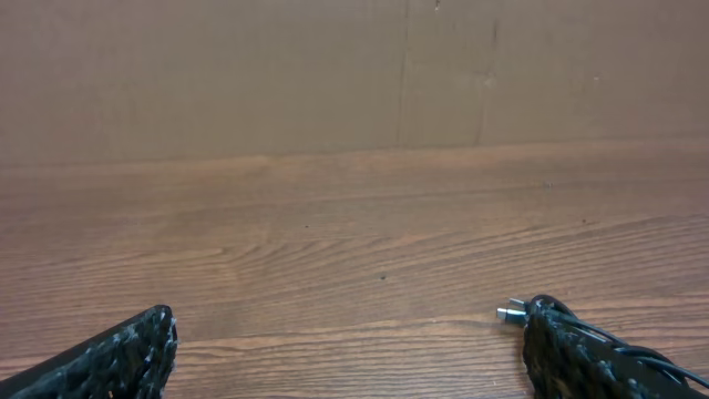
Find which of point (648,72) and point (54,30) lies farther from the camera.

point (648,72)

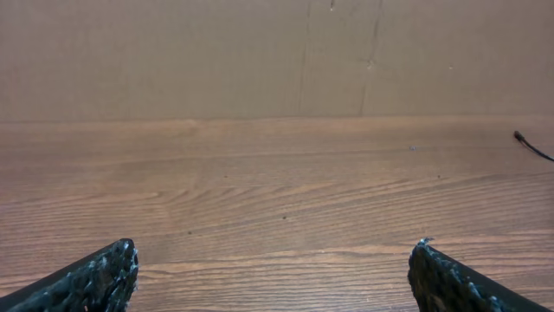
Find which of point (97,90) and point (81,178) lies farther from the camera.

point (97,90)

